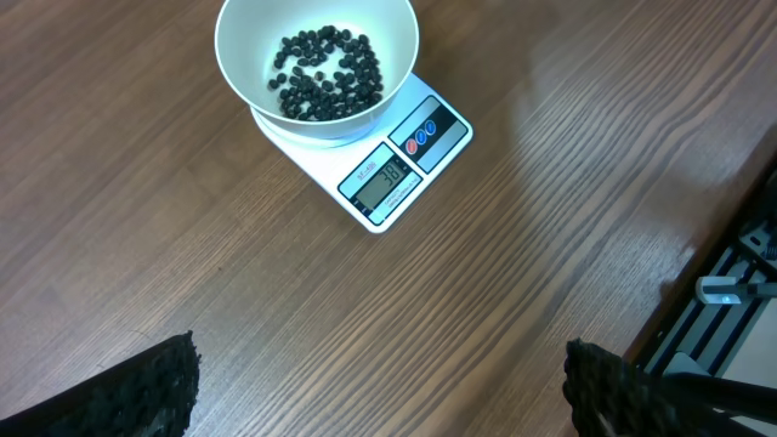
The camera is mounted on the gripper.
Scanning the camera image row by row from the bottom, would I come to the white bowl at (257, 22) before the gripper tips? no
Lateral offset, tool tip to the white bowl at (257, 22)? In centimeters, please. 12.1 centimeters left
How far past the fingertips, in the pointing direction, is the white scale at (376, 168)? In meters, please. 0.294 meters
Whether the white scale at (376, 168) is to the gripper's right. no
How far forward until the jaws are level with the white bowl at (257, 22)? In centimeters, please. 32.8 centimeters
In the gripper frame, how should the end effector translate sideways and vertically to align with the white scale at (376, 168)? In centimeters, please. 1.3 centimeters left, 5.1 centimeters down
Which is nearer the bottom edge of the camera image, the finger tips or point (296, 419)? point (296, 419)
